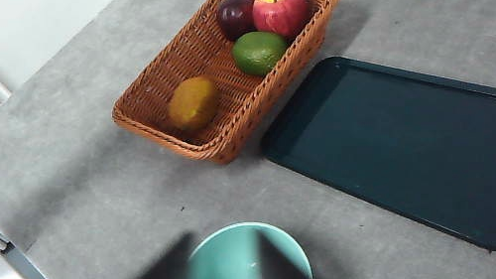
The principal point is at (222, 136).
Suppose the fingertips of the gripper sit at the origin. Along the camera axes, x right, y up, z backward, where is the yellow-brown fruit, in mm?
(-37, 72, -411)

